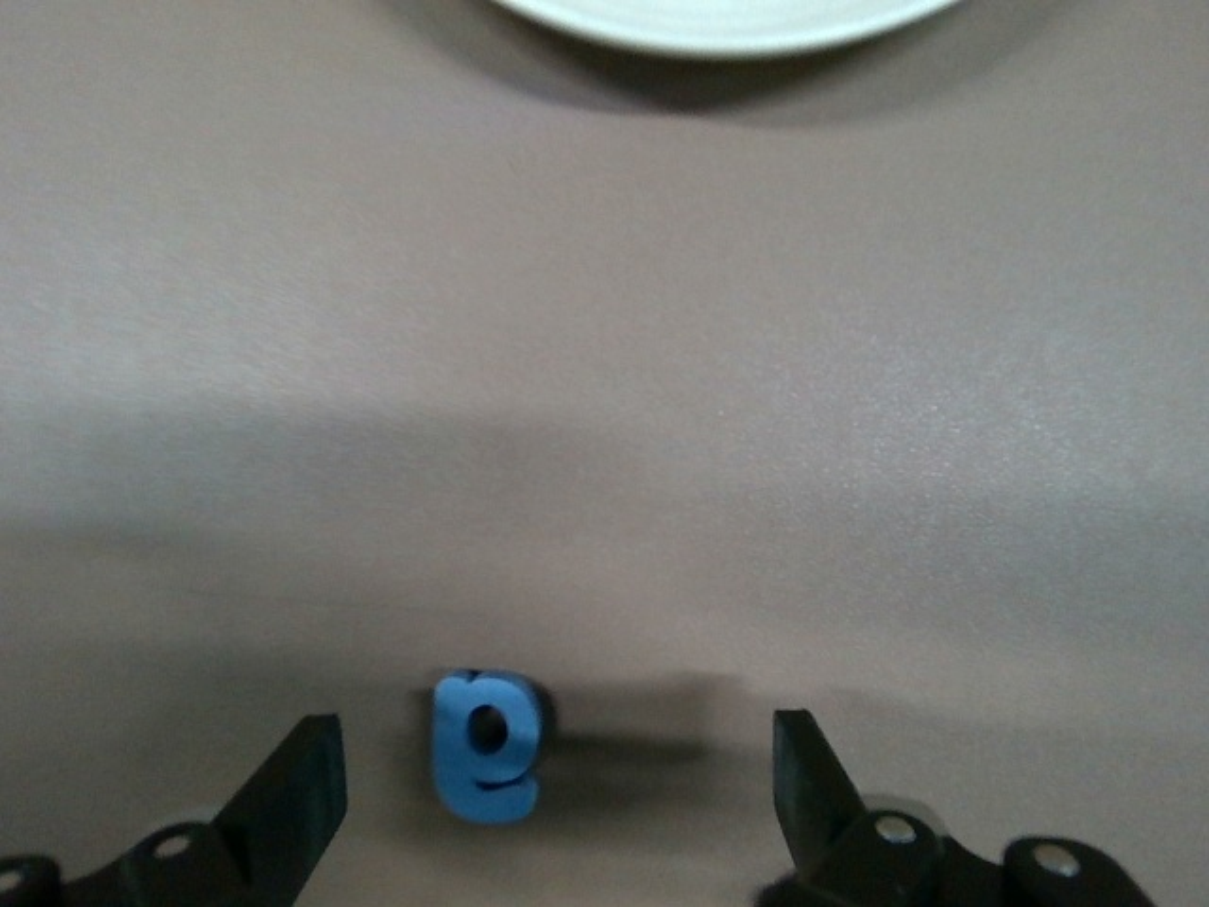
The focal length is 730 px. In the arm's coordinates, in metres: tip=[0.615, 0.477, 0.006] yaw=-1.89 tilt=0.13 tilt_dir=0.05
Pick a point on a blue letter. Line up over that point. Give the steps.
Blue letter: at (488, 747)
Spot straight below the gripper: (564, 708)
Gap right in the image ≈ -0.017 m
Gap up in the image ≈ -0.008 m
Image right, in the arm's axes = (cos(yaw), sin(yaw)) = (cos(-1.89), sin(-1.89)) = (-0.314, -0.949)
Image up, in the arm's axes = (-sin(yaw), cos(yaw)) = (0.949, -0.314)
Move = gap right × image right + gap up × image up = -0.017 × (-0.314, -0.949) + (-0.008) × (0.949, -0.314) = (-0.002, 0.019) m
Target = tip + move = (0.615, 0.477) + (-0.002, 0.019) = (0.613, 0.496) m
Distance to move = √((-0.002)² + 0.019²) = 0.019 m
Lined up before moving (within 0.02 m)? 0.019 < 0.02, so yes
